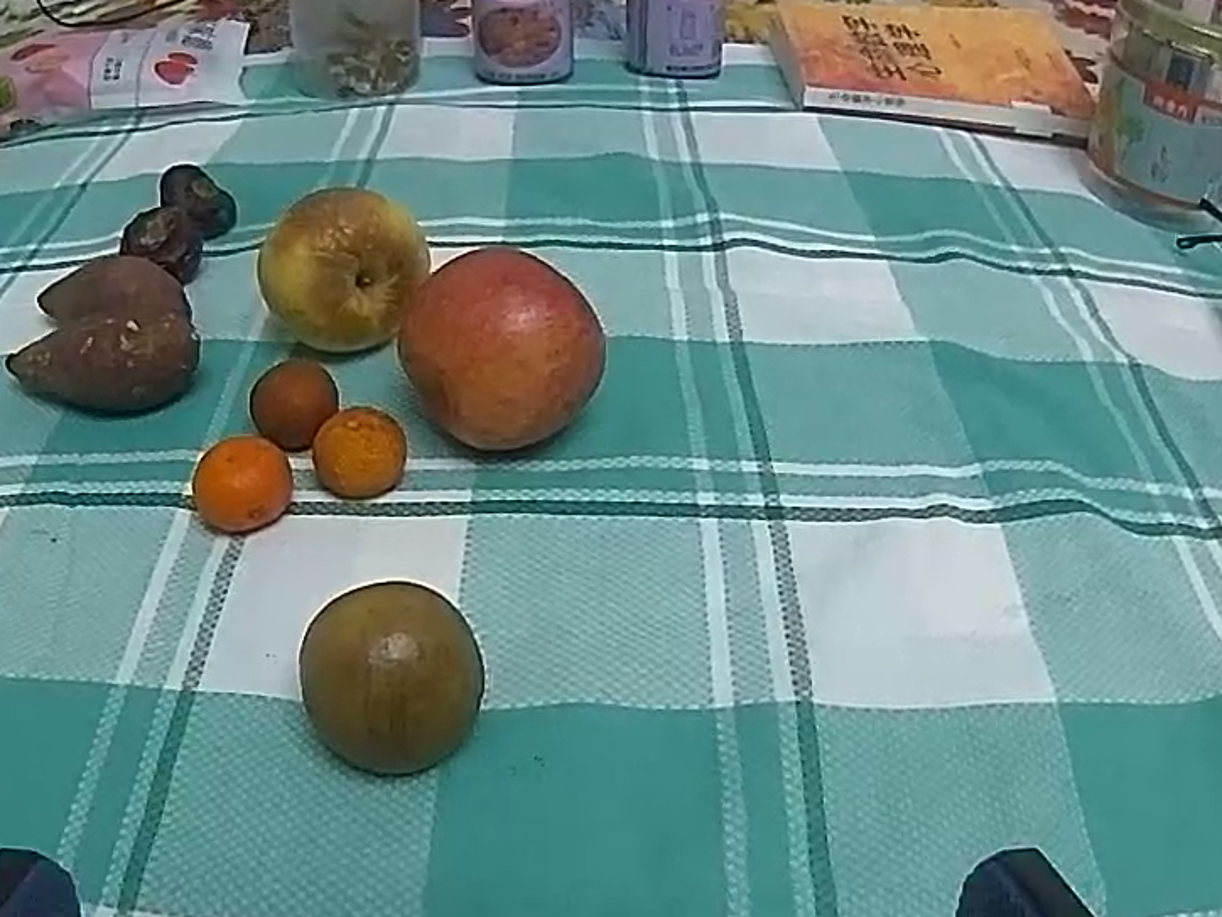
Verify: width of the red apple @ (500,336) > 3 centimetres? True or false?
true
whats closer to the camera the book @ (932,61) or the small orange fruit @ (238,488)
the small orange fruit
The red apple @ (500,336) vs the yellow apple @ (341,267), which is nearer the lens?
the red apple
